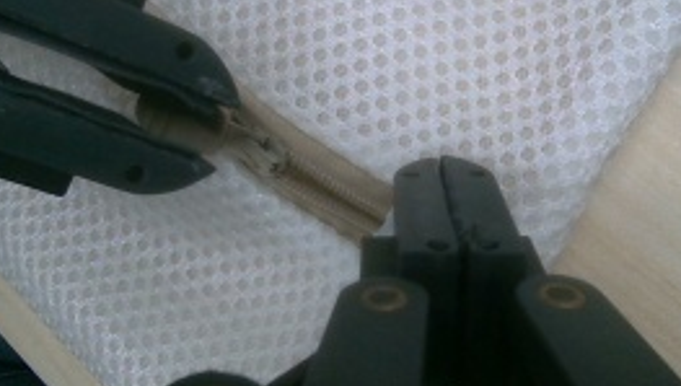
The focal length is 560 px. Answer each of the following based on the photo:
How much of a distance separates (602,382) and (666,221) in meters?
0.06

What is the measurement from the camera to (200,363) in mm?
121

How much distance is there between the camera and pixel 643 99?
3.89 inches

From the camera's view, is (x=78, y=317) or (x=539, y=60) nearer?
(x=539, y=60)

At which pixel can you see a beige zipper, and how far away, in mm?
(312, 172), 117 mm

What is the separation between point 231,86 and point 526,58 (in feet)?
0.18

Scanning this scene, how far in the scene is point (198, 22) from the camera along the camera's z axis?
0.13 meters

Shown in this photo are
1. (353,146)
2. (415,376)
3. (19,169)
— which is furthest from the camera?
(353,146)

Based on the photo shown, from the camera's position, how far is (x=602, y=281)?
10.4cm

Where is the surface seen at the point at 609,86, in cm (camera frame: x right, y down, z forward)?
(5.0, -2.0, 10.0)

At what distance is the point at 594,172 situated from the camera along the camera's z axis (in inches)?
3.94

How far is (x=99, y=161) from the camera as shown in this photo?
0.09 meters

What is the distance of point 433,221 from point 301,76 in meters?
0.06

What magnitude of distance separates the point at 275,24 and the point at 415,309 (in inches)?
3.10

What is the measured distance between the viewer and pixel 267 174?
0.387ft

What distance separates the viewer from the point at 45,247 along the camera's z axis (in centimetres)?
13.2

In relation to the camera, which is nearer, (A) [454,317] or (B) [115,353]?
(A) [454,317]

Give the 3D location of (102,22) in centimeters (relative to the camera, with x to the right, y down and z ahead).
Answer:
(-3.5, -2.5, 8.5)
